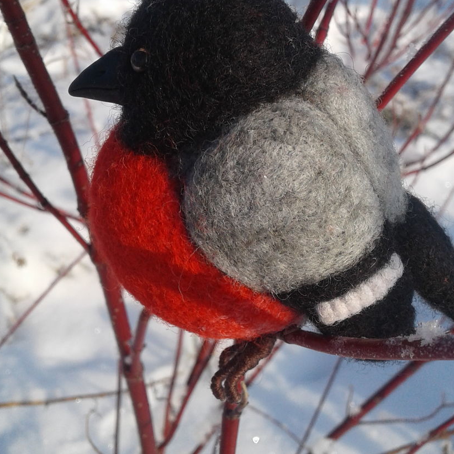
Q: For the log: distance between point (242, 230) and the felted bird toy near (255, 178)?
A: 13 millimeters
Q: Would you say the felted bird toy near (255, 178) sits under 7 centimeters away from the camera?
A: No
